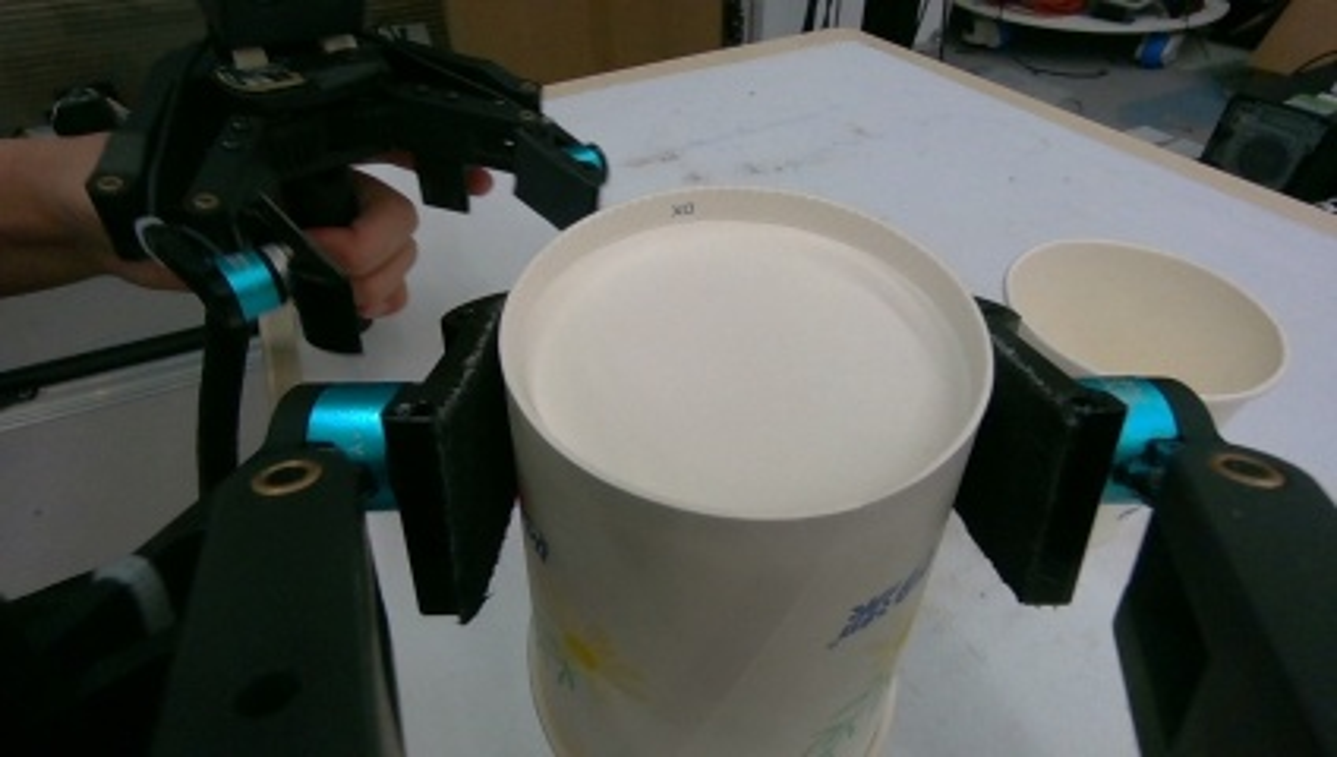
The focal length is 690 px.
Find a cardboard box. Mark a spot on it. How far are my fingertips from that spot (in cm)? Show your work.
Where the fingertips would meet: pixel (722, 417), depth ≈ 11.2 cm
Cardboard box: pixel (559, 39), depth ≈ 179.8 cm
Ahead = object depth - fingertip depth = 179.8 - 11.2 = 168.6 cm
Right of the fingertips ≈ -29.5 cm
Down from the fingertips ≈ -89.7 cm
Straight-line distance = sqrt(ahead^2 + right^2 + down^2) = sqrt(168.6^2 + (-29.5)^2 + (-89.7)^2) = 193.2 cm
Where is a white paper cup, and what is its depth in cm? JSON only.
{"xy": [1130, 313], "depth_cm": 21.9}
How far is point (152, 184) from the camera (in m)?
0.165
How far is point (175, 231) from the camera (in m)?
0.158
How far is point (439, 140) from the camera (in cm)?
21.3
